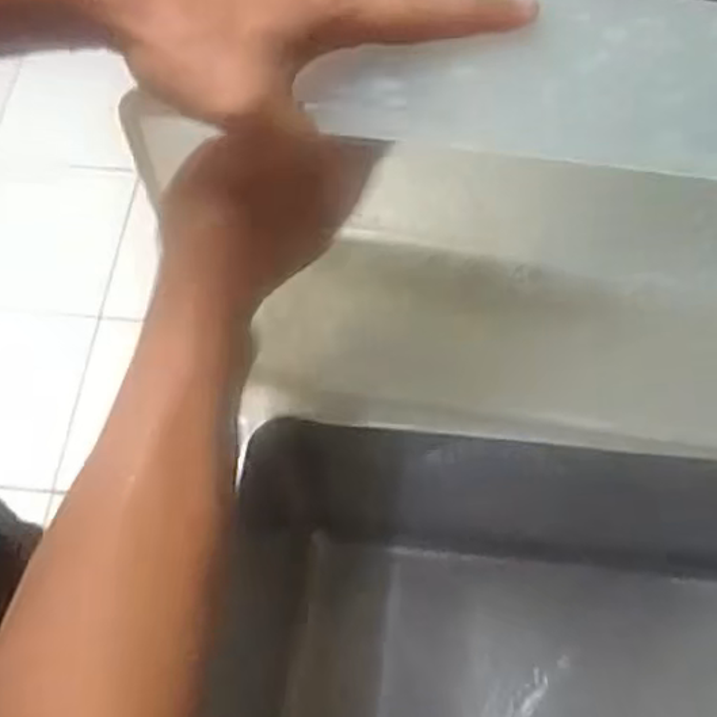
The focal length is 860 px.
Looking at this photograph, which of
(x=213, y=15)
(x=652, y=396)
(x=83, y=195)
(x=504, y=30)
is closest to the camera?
(x=213, y=15)

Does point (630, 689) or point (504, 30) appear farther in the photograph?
point (630, 689)

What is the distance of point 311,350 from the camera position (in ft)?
1.882

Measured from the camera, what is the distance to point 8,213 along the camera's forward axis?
1.857 metres

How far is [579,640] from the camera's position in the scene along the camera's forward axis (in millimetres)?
845

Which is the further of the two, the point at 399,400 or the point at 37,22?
the point at 399,400

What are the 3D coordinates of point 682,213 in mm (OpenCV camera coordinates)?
(198, -88, 505)

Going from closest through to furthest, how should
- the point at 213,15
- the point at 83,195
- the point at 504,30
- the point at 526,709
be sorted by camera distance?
the point at 213,15, the point at 504,30, the point at 526,709, the point at 83,195

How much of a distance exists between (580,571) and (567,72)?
0.629 m

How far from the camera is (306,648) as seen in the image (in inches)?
34.37

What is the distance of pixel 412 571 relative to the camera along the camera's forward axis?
2.895 ft

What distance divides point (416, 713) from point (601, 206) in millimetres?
541

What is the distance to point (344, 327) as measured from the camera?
580 millimetres

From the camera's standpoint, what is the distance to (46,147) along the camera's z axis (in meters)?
1.800

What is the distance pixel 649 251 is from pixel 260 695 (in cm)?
58.1

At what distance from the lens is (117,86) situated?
5.663 ft

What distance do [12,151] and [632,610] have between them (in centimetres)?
152.6

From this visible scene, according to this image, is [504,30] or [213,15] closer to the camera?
[213,15]

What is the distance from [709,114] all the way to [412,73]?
122 millimetres

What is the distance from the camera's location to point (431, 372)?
1.852ft

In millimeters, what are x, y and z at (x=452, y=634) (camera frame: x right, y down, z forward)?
(93, 267, 862)

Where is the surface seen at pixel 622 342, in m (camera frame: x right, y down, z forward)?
(0.173, -0.011, 0.552)

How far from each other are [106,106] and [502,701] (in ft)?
4.577
